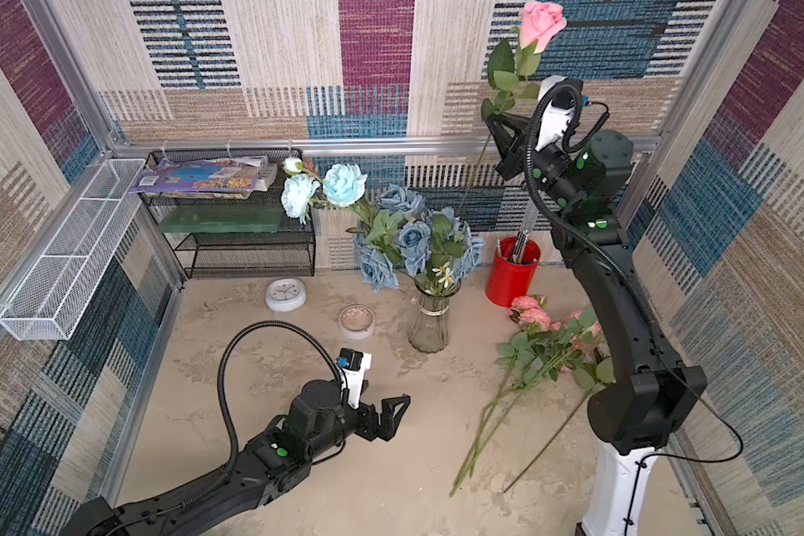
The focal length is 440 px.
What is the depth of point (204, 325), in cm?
112.5
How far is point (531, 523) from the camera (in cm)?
82.0
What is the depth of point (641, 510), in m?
0.621
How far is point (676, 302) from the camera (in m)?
0.959
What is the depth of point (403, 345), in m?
1.072
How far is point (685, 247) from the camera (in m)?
0.922
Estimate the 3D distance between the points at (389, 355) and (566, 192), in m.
0.561
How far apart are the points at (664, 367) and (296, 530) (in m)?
0.661
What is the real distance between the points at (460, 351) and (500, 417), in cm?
19.1
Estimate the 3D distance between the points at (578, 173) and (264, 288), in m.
0.831
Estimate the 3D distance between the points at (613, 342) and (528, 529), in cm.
44.0
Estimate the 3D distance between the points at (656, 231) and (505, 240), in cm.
33.6
